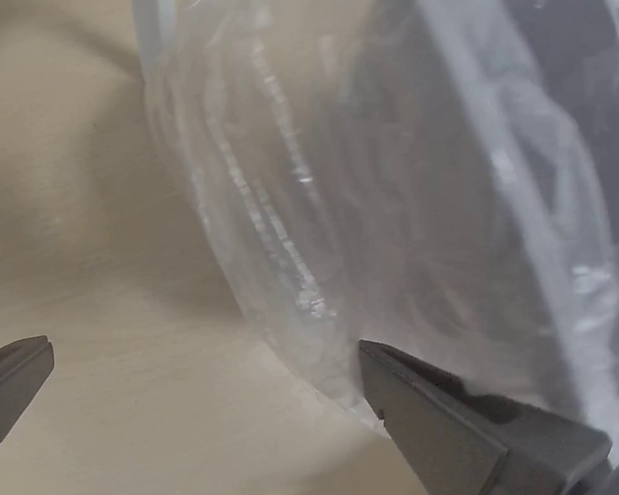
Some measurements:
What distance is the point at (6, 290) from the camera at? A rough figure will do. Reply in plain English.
0.20m or so.
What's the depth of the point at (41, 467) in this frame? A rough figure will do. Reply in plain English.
It's roughly 0.19m from the lens.
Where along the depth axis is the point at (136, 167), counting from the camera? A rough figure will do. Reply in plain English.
The camera is 0.25m from the point at (136, 167).
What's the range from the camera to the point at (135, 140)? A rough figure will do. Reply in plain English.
The depth is 0.25m.
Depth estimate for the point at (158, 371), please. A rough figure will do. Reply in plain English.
Roughly 0.24m from the viewpoint.
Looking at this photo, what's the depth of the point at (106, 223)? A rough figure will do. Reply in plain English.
That's 0.24m.
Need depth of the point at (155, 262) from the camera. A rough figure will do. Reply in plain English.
Depth: 0.25m.
